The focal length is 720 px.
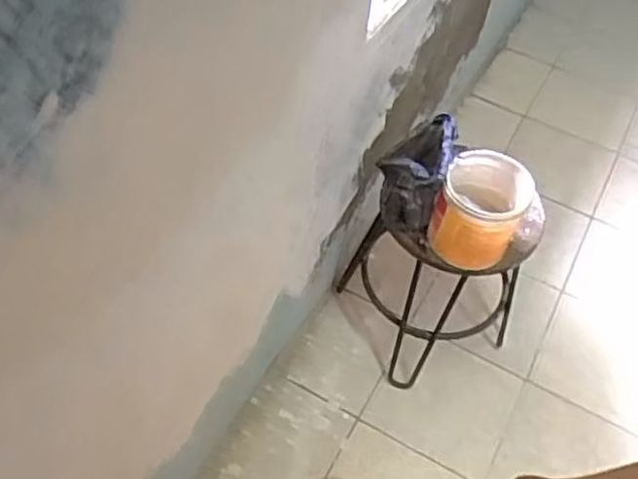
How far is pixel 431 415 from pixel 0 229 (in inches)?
48.78

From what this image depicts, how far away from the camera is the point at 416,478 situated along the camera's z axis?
152.8cm

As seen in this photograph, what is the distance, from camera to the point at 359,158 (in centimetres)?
151.6

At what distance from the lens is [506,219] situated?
125.7 centimetres

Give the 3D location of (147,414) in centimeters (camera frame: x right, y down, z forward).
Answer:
(-25.8, 26.2, 107.8)

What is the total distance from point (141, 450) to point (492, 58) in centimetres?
188.1

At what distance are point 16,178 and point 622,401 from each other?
1.565 meters

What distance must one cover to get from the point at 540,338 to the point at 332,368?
1.748 feet

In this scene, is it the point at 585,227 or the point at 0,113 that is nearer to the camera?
the point at 0,113

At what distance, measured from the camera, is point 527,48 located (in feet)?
8.501

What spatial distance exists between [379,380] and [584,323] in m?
0.574

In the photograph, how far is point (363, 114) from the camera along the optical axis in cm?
143.8

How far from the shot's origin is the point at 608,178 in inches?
86.34

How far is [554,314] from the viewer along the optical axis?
1.871 metres

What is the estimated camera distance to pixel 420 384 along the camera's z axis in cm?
170.5

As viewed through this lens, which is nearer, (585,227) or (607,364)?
(607,364)

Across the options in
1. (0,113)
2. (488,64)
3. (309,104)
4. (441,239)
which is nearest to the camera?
(0,113)

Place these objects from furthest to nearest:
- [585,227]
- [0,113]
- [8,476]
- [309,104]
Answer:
[585,227], [309,104], [8,476], [0,113]

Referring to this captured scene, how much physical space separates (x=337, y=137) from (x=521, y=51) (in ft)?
4.865

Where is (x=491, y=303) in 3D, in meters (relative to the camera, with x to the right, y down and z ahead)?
(0.425, 0.157, 1.808)

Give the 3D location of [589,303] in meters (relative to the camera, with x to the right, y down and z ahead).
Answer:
(0.704, 0.166, 1.917)

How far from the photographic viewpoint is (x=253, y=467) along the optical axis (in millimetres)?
1537

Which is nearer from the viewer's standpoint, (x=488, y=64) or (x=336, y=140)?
(x=336, y=140)
